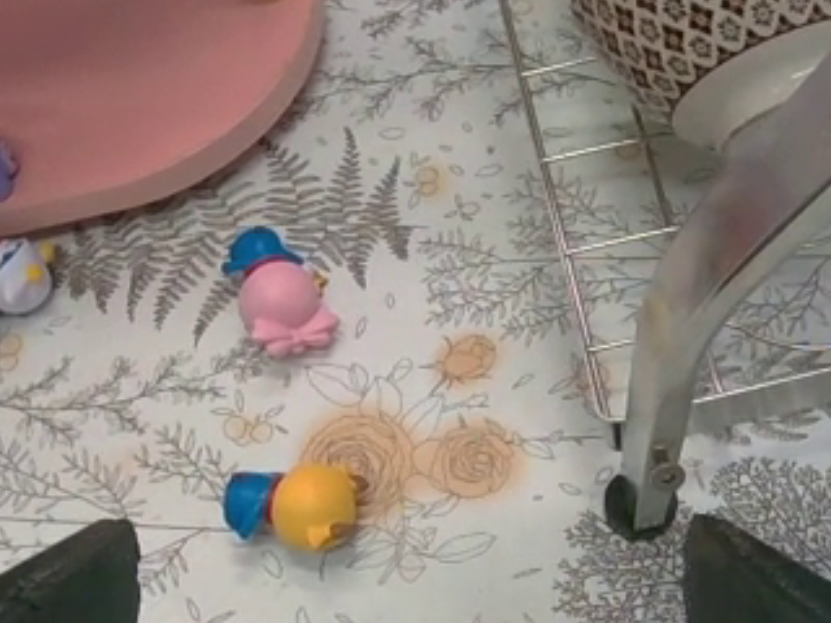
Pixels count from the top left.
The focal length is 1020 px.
> Working up from the photo's lower edge, would the yellow-hatted toy be met later than the blue hat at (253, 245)?
No
> Cropping away the half of the image without the blue hat, which half would be kept, left or right?
Left
> On a round trip from its current spot to the blue hat and back, does the gripper's outbound leg head left in the camera view?
Yes
